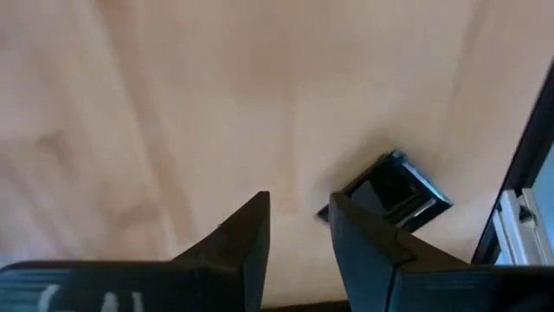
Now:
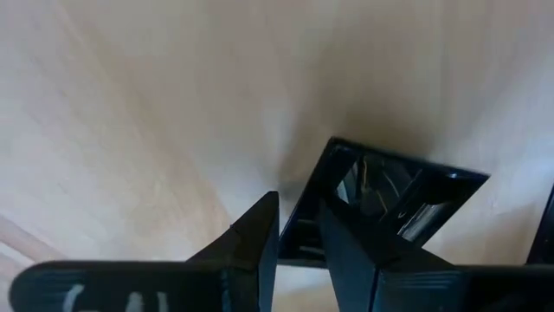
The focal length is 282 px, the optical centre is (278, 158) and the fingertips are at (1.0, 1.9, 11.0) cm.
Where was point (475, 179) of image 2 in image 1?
[443, 205]
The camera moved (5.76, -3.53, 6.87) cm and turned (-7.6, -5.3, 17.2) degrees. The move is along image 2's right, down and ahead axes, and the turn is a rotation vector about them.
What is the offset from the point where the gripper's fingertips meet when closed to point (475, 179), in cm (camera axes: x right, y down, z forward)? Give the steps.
In image 1: (443, 205)
Lens distortion: small
Corrected for the turn = (443, 205) rotated by (7.6, 5.3, -17.2) degrees = (481, 112)
Parallax in y = 112 - 179 = -67 px
Pixels from centre = 112 - 158 = -46 px
Depth = (focal length * move down - pixels from centre * move ahead) / parallax = (282 * (-3.53) - (-46) * 6.87) / (-67) = (-995.46 - (-316.02)) / (-67) = -679.44 / (-67) = 10.1 cm
Right of the camera ≈ 7.2 cm
Down from the camera ≈ 0.8 cm
Offset = (right, down, depth) - fingertips = (7.2, 0.8, 10.1) - (1.0, 1.9, 11.0) = (6.2, -1.1, -0.9) cm
Between the fingers? no
